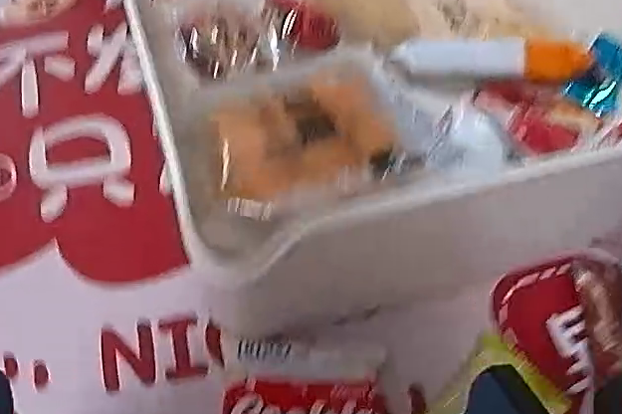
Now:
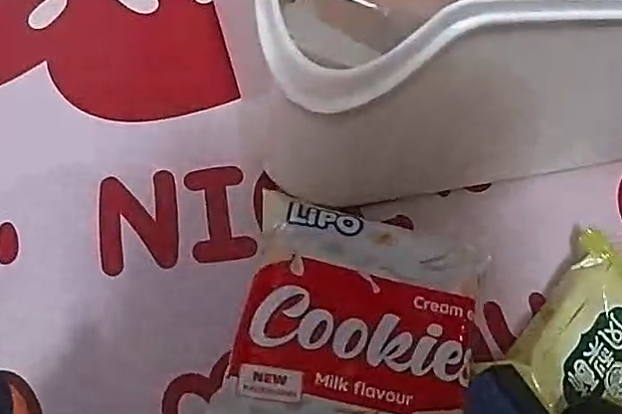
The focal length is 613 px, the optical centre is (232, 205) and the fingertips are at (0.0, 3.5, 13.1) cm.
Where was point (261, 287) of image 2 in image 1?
[230, 399]
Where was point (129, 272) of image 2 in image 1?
[124, 389]
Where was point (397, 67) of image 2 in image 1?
[268, 258]
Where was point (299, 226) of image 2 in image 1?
[246, 356]
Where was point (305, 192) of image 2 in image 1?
[238, 332]
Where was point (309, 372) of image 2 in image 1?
out of view
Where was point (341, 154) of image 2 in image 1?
[252, 307]
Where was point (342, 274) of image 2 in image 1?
[281, 382]
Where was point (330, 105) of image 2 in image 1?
[231, 285]
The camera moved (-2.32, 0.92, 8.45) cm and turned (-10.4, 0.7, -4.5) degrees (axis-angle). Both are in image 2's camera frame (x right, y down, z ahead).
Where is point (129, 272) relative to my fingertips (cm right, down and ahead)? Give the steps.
In image 1: (124, 389)
Lens distortion: too large to triangulate
Depth by eye ~ 16.7 cm
Right of the camera = (x - centre x) * depth / focal length = (129 - 232) * 16.7 / 613 = -2.8 cm
Down from the camera = (y - centre y) * depth / focal length = (272 - 205) * 16.7 / 613 = 1.8 cm
Offset = (right, down, depth) - fingertips = (-2.8, 1.8, 16.7) - (0.0, 3.5, 13.1) = (-2.8, -1.7, 3.6) cm
Between the fingers? no
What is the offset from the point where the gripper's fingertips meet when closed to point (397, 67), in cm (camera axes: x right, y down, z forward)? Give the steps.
In image 1: (268, 258)
Lens distortion: small
Corrected for the turn = (268, 258) rotated by (10.4, -0.7, 4.5) degrees = (261, 149)
Disparity in x = 261 - 397 = -136 px
Pixels from centre = 261 - 232 = 29 px
Depth = (focal length * move right - pixels from centre * move ahead) / disparity = (613 * (-2.32) - 29 * 8.45) / (-136) = (-1422.16 - 245.05) / (-136) = -1667.21 / (-136) = 12.3 cm
Right of the camera ~ 3.4 cm
Down from the camera ~ -2.9 cm
Offset = (right, down, depth) - fingertips = (3.4, -2.9, 12.3) - (0.0, 3.5, 13.1) = (3.4, -6.4, -0.8) cm
Between the fingers? no
